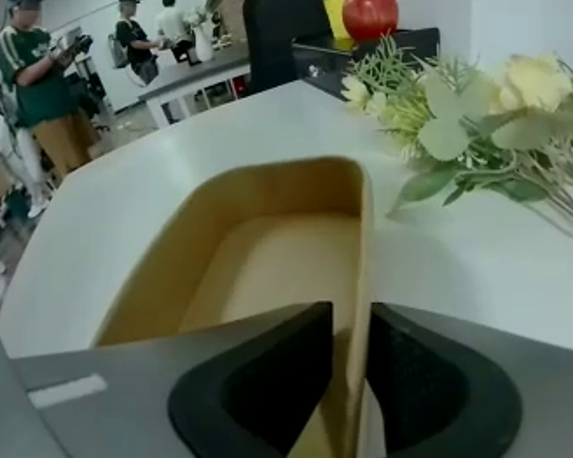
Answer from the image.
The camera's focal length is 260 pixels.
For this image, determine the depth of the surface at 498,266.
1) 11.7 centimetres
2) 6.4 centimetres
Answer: 1) 11.7 centimetres
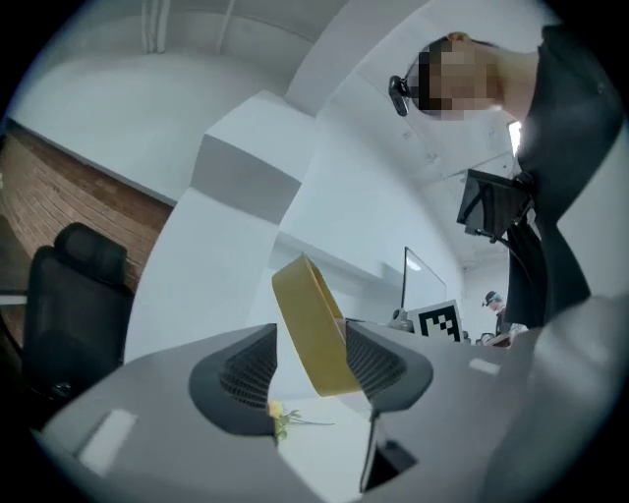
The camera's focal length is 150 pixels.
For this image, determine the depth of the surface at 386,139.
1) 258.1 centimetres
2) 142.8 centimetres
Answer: 2) 142.8 centimetres
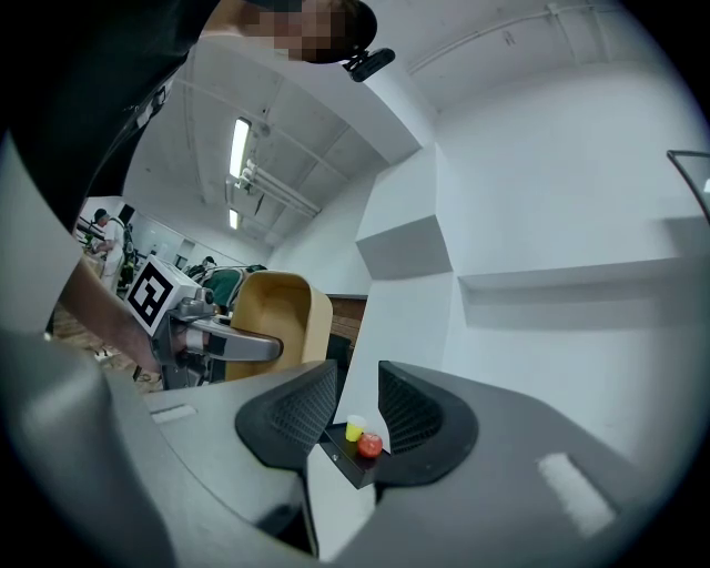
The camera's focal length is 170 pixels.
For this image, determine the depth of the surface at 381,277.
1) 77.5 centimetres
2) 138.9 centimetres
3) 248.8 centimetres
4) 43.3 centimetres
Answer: 1) 77.5 centimetres
